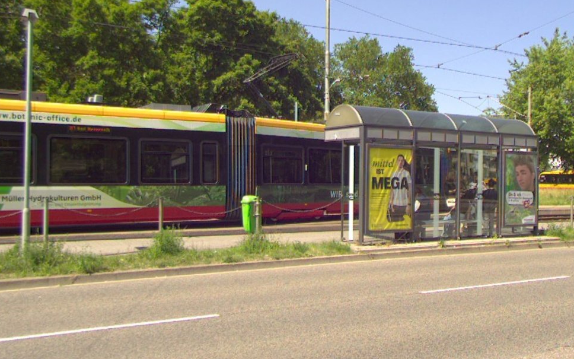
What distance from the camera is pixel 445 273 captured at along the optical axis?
31.0 feet

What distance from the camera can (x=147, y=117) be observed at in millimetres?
16587

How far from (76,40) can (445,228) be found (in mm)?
31582

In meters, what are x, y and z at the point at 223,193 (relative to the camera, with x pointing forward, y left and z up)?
(17.75, 1.88, -0.39)

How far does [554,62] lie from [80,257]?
67.9m

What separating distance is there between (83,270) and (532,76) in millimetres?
65307

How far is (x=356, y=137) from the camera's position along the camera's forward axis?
12.5 m

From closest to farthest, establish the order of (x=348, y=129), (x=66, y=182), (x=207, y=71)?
(x=348, y=129), (x=66, y=182), (x=207, y=71)

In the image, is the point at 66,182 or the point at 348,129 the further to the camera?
the point at 66,182

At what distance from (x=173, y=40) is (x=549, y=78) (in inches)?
1798

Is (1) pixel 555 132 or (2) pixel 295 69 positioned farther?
(1) pixel 555 132

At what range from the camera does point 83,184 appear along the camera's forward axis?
15725mm

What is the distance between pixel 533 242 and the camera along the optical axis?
556 inches

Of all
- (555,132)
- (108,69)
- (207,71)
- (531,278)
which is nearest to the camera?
(531,278)

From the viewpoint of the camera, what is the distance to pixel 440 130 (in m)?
13.4

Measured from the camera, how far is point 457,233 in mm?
14193

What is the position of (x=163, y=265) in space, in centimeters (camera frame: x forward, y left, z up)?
(994, 206, -139)

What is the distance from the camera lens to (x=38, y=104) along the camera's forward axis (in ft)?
49.8

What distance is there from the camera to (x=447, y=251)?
41.3 ft

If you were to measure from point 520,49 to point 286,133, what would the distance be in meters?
59.3

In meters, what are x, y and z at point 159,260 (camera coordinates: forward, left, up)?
(10.07, 2.16, -1.31)

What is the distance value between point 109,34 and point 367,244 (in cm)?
2944
